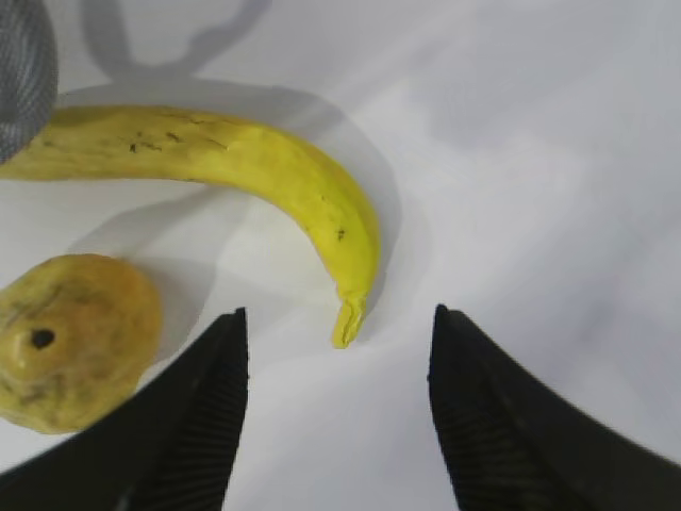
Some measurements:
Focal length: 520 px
how much behind the banana at pixel x=246, y=164 is the spot at x=567, y=15
In centimetres, please. A rough figure will do.
Close to 5 cm.
Give the depth of the spot at x=605, y=72 relative to the camera. In centimetres, please. A rough figure will do.
Roughly 27 cm.
Measure how far the banana at pixel x=246, y=164 and the spot at x=605, y=72 are from each other. In centimetres, please. A rough figure will do.
Around 19 cm, point to point.
The spot at x=195, y=172 closer than the spot at x=319, y=359? Return a boolean.
True
dist the spot at x=149, y=34 to the spot at x=567, y=15 in centimetres? A rough figure will do.
Close to 21 cm.
Tell me how far into the scene the spot at x=660, y=319 sits, measured from the camera. In centimetres, please. A rough figure will do.
Its depth is about 27 cm.
Depth estimate for the spot at x=637, y=407, please. In centimetres, please. A rough figure will do.
Depth: 27 cm.
